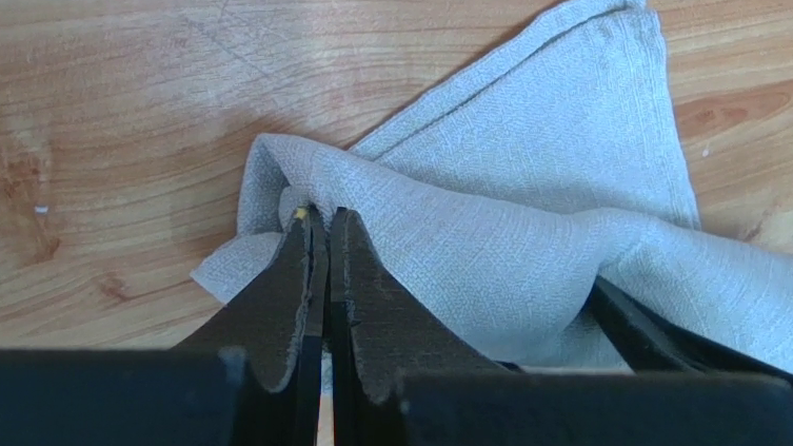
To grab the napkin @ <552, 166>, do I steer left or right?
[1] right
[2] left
1
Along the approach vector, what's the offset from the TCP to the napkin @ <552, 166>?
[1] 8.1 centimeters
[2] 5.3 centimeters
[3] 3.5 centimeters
2
